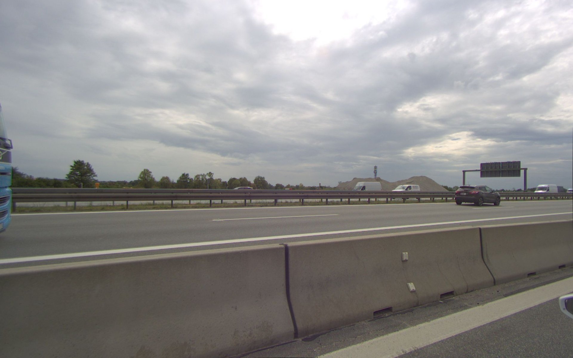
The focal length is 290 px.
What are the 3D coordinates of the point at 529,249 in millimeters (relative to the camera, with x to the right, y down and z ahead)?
(4438, 1212, 5408)

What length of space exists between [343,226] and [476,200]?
1837cm

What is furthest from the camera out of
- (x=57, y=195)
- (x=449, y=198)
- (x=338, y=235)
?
(x=449, y=198)

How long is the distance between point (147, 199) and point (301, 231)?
11.7m

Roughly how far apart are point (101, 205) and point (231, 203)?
20.5ft

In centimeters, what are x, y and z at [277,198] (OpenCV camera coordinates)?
(-82, 120, 2087)

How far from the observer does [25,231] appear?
7346 millimetres

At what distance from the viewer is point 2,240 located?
649 centimetres

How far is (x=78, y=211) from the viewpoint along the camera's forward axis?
11613 mm

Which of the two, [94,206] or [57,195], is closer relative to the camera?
[57,195]

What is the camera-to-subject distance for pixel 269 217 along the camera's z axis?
11.3 m

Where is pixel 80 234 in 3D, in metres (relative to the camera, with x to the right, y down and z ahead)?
(-5.10, 1.26, 7.20)

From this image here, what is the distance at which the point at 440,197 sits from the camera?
2190 cm

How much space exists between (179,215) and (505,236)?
32.8 ft

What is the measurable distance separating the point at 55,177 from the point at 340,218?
7227cm

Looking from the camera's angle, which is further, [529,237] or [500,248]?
[529,237]

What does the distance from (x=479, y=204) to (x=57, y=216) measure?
80.1ft

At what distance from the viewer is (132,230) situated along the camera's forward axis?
8.01m

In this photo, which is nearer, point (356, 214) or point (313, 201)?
point (356, 214)

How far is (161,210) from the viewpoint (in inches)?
489

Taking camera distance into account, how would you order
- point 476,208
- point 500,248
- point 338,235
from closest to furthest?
point 500,248 < point 338,235 < point 476,208

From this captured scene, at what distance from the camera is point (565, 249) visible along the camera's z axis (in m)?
6.01

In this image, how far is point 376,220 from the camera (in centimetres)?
1134
